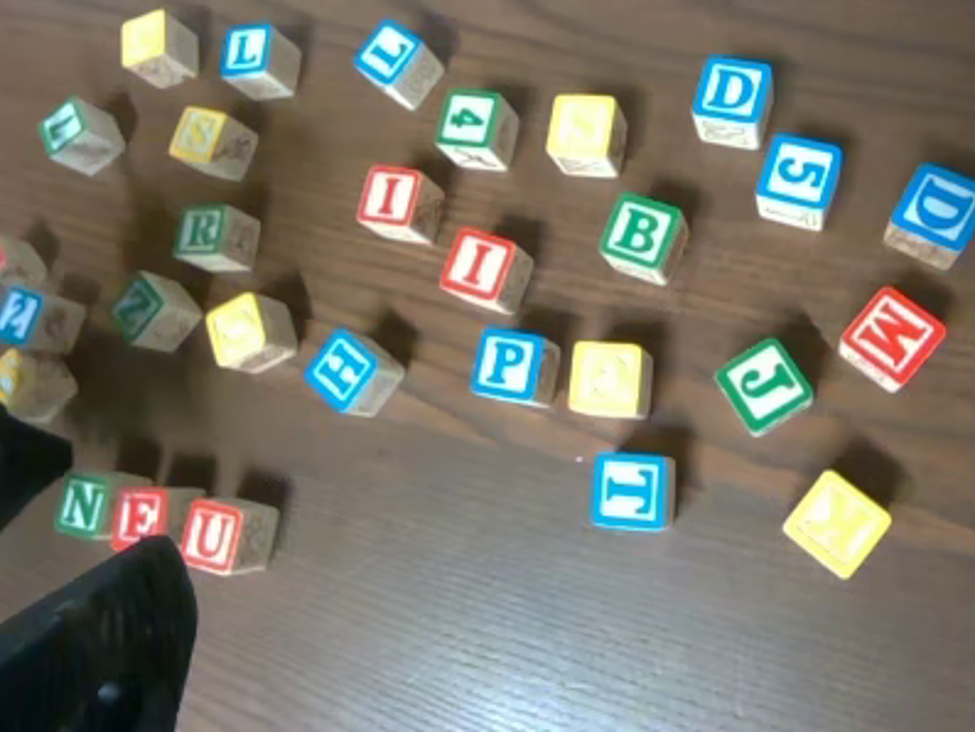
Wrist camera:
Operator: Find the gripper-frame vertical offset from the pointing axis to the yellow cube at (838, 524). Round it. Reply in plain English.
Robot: It's 14cm down in the gripper's frame.
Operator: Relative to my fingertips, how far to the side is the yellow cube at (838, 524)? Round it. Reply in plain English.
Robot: Best guess: 10cm right.
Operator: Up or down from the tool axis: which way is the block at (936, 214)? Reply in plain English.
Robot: You'd move down.
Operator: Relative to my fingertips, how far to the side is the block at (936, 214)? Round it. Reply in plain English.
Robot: Best guess: 15cm right.
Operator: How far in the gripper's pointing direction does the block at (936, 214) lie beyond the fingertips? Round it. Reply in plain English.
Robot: 23cm along the approach axis.
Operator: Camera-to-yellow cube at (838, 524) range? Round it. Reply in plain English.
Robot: About 31cm from the camera.
